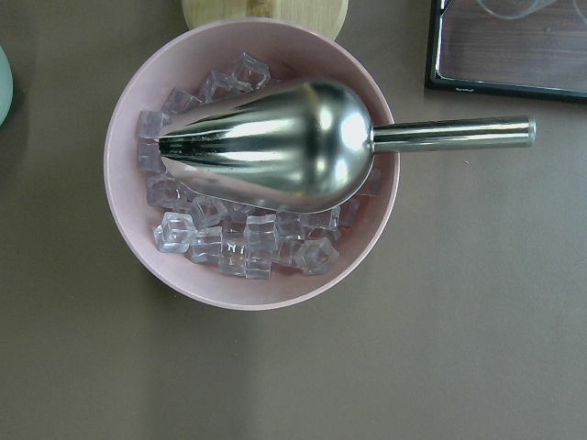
Identify the one closer to the camera: the metal scoop at 275,148 or the pink ice bowl at 248,275.
metal scoop
The point at 16,143: how much farther than the point at 253,141? [metres] Just the number.
0.107
Of the point at 549,93 and the point at 327,71, which lies nearer to the camera?
point at 327,71
how far away is the pink ice bowl at 248,275 from the metal scoop at 275,148
[metres] Just the number.
0.110
